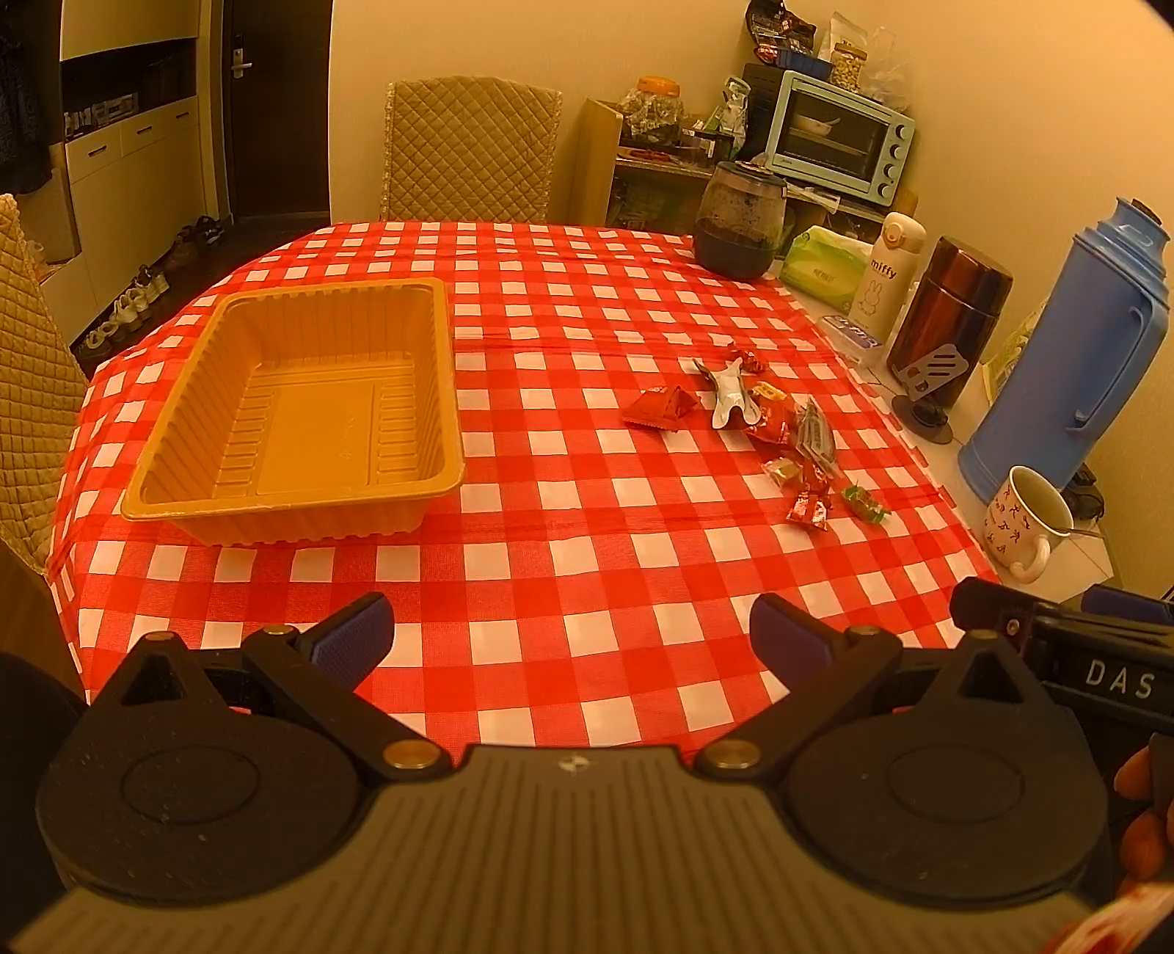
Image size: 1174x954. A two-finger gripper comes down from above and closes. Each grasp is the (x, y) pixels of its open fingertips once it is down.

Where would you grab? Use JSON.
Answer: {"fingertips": [[838, 489], [888, 528]]}

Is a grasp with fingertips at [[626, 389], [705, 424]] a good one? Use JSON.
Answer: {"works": true}

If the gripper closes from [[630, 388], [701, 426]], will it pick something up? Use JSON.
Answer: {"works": true}

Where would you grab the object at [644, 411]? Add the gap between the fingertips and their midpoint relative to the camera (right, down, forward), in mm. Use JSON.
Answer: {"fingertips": [[625, 400], [692, 420]], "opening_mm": 60, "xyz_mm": [75, -45, 464]}

